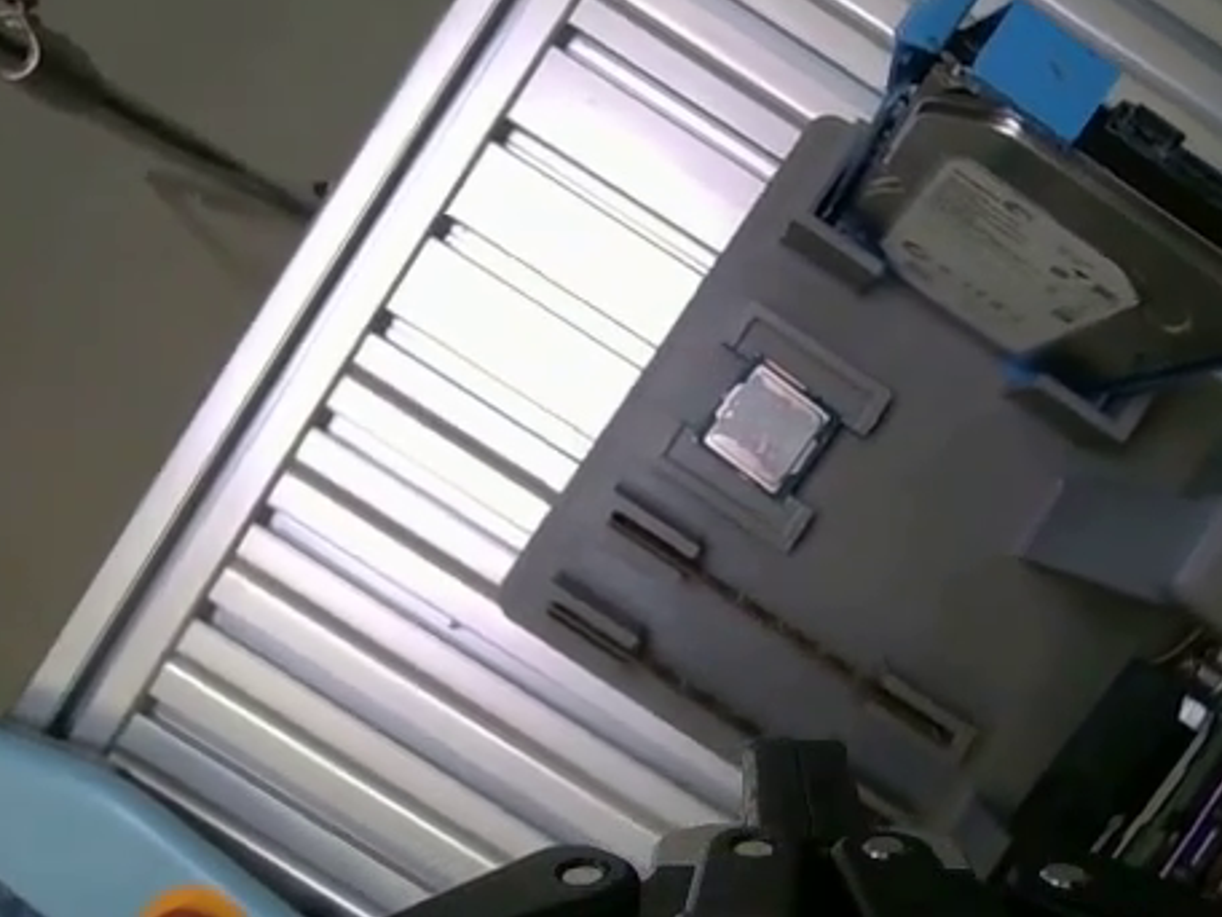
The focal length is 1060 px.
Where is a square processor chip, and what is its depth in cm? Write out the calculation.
Location: (767, 430)
Edges: (727, 397), (810, 460)
Apparent size = √((810 − 727)² + (460 − 397)²) = 104 px
Physical size ≈ 3.5 cm
Depth = focal length × physical size ÷ apparent size = 1060 × 3.5 ÷ 104 = 35.7 cm
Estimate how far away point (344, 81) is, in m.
1.16
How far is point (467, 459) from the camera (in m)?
0.37
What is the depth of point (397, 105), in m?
0.36
